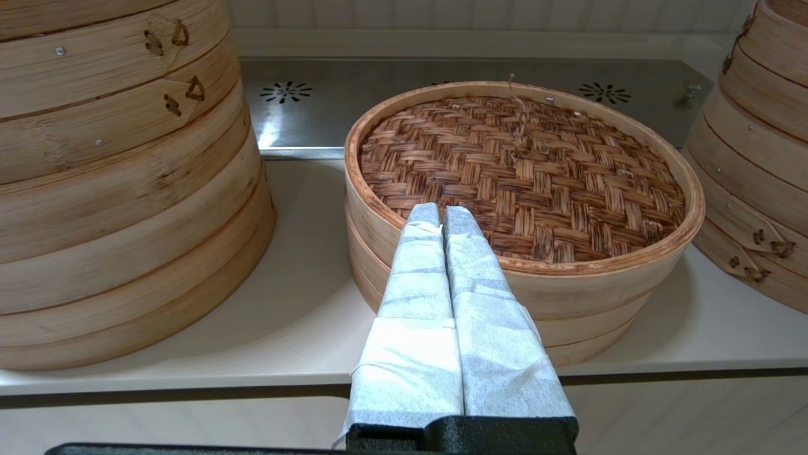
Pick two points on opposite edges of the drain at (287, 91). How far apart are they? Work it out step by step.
Actual size ≈ 7.7 cm
Edge pixels: (259, 95), (313, 89)
Size in pixels = √((313 − 259)² + (95 − 89)²) = 54 px
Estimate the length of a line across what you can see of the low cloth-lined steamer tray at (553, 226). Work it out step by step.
Actual size ≈ 23.5 cm
Edge pixels: (346, 160), (673, 265)
Size in pixels = √((673 − 346)² + (265 − 160)²) = 343 px
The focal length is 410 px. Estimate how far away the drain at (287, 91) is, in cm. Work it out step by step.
Depth = focal length × actual size ÷ size in pixels = 410 × 7.7 ÷ 54 = 58.5 cm
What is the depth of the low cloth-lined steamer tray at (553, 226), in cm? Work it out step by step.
Depth = focal length × actual size ÷ size in pixels = 410 × 23.5 ÷ 343 = 28.1 cm
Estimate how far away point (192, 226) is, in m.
0.296
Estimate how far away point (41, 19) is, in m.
0.191
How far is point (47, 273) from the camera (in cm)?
24.8
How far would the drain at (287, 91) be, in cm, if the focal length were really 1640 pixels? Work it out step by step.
Depth = focal length × actual size ÷ size in pixels = 1640 × 7.7 ÷ 54 = 233.9 cm
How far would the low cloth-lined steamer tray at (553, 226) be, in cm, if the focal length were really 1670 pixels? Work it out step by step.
Depth = focal length × actual size ÷ size in pixels = 1670 × 23.5 ÷ 343 = 114.4 cm
